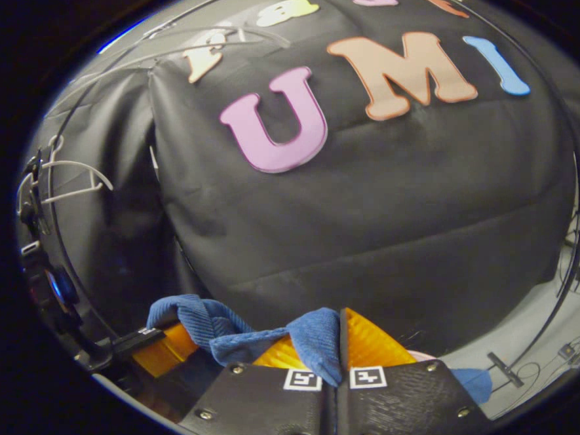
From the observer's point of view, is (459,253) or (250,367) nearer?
(250,367)

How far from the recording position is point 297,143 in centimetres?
53.2

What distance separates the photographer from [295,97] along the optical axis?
48.4 cm

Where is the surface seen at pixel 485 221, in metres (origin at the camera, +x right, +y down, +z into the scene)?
(0.524, 0.006, 0.387)

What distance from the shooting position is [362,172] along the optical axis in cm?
49.0

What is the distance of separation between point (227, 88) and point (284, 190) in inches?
17.17

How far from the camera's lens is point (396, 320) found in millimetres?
555

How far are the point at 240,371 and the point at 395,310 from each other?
0.653 metres

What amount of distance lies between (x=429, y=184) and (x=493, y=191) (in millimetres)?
207

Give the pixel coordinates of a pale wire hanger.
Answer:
(73, 180)

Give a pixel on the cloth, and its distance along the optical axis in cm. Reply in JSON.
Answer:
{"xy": [312, 344], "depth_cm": 8.6}

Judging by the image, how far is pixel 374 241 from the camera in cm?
51.3

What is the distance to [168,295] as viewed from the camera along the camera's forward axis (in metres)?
0.593

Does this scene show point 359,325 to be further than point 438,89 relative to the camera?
No

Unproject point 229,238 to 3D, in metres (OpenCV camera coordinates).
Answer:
(-0.194, 0.071, 0.642)

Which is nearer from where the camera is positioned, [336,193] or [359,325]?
[359,325]

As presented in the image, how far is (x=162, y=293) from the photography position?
583mm

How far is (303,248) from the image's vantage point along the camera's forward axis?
58.6 cm

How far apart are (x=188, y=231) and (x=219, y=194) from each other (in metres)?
0.202
